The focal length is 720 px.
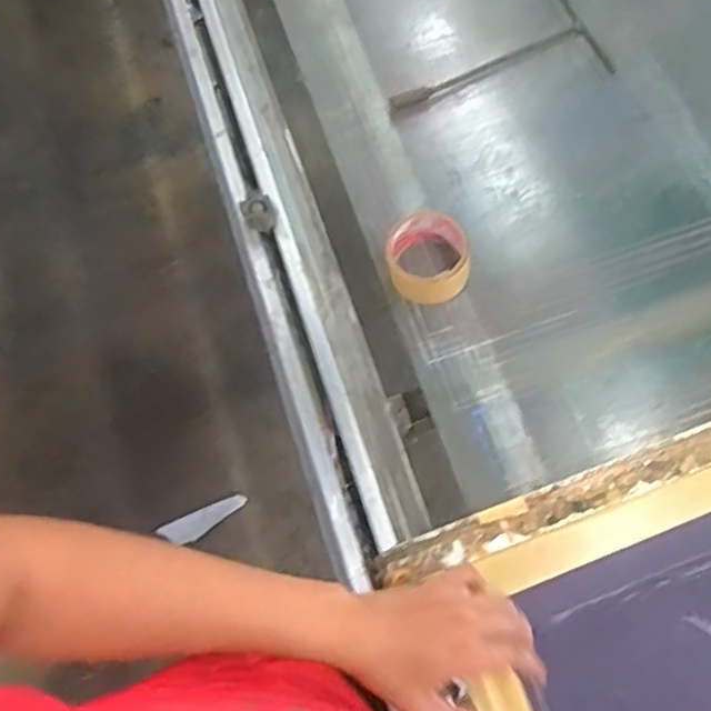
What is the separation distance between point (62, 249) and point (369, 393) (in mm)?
1264

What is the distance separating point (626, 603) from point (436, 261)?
0.426 meters

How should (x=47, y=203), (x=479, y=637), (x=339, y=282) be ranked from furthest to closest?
(x=47, y=203)
(x=339, y=282)
(x=479, y=637)

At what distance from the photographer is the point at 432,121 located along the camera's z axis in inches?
34.29

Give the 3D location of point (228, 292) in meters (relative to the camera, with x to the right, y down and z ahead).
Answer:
(-0.274, -0.142, 1.696)

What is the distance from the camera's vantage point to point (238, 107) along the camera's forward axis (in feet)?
2.957

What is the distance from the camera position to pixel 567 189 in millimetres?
808

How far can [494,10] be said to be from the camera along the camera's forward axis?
909 mm

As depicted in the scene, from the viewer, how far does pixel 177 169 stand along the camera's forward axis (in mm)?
1822

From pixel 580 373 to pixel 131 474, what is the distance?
1.043m

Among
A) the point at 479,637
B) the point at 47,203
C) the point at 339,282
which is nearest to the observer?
the point at 479,637

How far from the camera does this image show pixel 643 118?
2.703 ft

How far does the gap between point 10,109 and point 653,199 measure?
1754 millimetres

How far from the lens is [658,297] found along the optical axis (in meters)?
0.751

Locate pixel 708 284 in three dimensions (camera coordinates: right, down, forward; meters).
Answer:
(0.392, -0.078, 0.748)

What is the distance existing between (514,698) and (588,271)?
0.438 meters

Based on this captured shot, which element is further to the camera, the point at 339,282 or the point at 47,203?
the point at 47,203

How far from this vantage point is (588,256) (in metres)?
0.777

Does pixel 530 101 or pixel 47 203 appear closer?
pixel 530 101

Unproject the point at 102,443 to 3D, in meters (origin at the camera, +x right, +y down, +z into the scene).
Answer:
(-0.483, 0.175, 1.514)

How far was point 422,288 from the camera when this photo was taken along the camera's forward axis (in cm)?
76.6

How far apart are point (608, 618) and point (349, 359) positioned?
36.1 centimetres

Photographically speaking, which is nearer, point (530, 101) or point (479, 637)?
point (479, 637)
